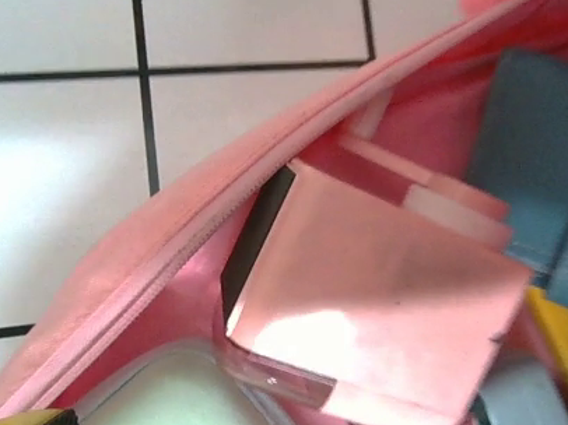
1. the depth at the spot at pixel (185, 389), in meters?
0.161 meters.
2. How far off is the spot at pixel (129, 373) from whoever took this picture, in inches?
6.6 inches.
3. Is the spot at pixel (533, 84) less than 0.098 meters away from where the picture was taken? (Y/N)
N.
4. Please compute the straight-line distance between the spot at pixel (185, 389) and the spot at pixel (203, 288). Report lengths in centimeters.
6.1 centimeters.
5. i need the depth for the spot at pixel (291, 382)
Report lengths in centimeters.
15.5 centimeters.
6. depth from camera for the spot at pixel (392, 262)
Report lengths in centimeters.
15.2 centimeters.
